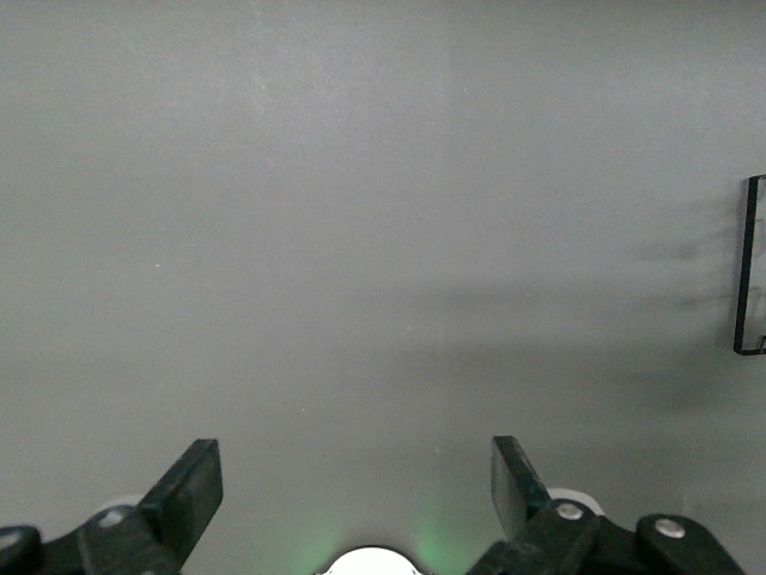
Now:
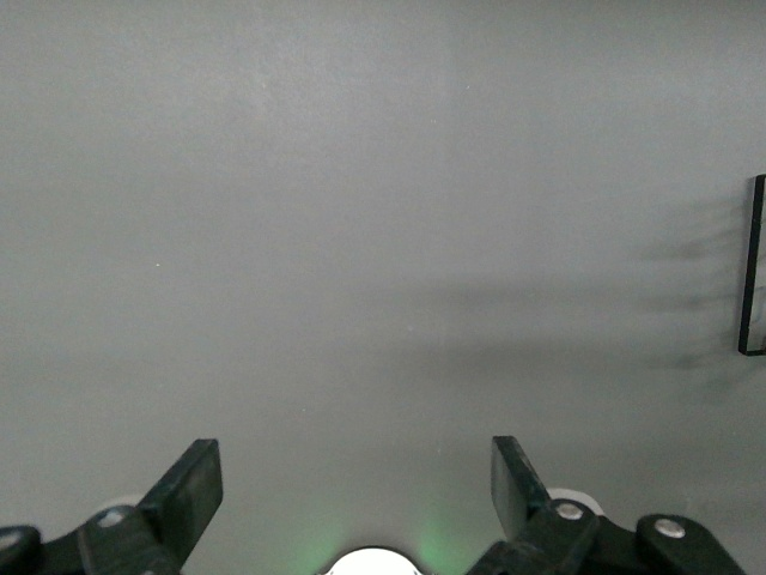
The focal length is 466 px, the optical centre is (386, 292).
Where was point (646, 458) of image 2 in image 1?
[643, 457]
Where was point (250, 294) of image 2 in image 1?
[250, 294]
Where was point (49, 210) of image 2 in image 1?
[50, 211]
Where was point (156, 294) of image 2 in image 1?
[155, 294]
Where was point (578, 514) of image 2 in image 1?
on the gripper
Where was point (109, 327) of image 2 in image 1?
[109, 328]
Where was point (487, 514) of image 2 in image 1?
[485, 513]
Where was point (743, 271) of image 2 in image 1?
[738, 271]
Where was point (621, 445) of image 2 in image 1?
[618, 444]
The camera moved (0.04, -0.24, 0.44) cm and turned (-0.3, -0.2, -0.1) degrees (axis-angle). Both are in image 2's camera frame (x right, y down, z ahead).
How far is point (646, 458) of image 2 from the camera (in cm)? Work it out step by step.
Match in image 1: (643, 457)
Lens distortion: small
With the camera's turn undone = (643, 457) rotated by (0.3, 0.2, 0.1) degrees = (644, 455)
Parallax in y = 455 − 458 = -3 px, too small to triangulate
Estimated depth ≈ 63.4 cm
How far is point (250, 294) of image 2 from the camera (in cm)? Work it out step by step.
Match in image 1: (250, 294)
Lens distortion: small
With the camera's turn undone = (250, 294) rotated by (0.3, 0.2, 0.1) degrees = (252, 291)
Parallax in y = 291 − 294 = -3 px, too small to triangulate
Estimated depth ≈ 58.3 cm
